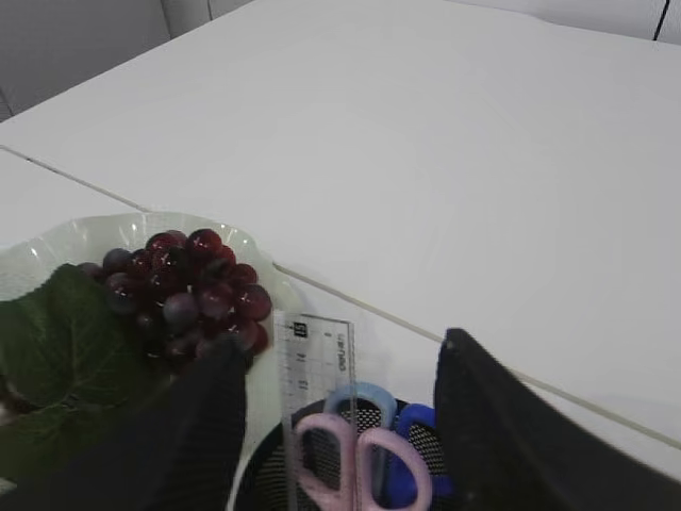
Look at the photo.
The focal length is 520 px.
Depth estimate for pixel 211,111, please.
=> About 58.1 cm.
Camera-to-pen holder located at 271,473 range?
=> About 18.3 cm.
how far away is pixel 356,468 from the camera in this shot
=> About 17.7 cm.
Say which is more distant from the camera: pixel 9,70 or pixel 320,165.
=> Pixel 9,70.
